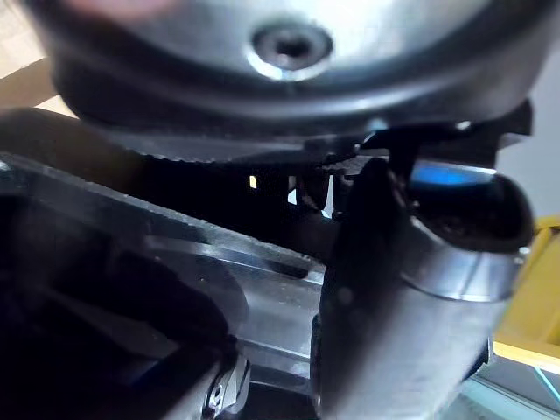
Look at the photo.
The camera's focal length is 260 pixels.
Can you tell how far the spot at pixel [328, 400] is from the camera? 77 mm
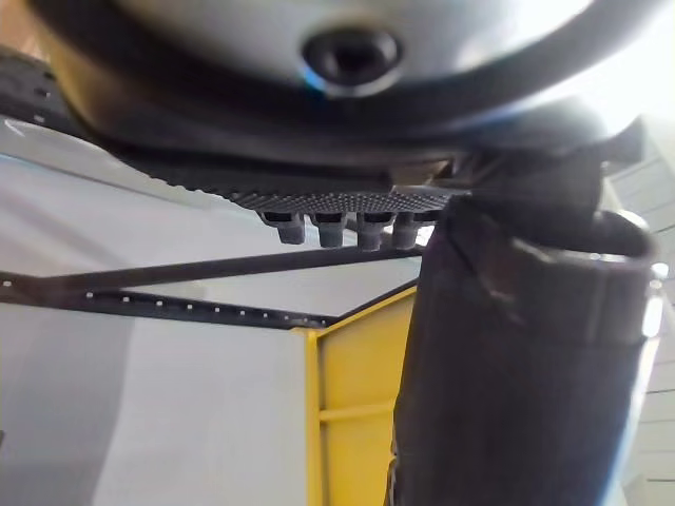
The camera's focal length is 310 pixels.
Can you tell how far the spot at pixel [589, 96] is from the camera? 50 mm
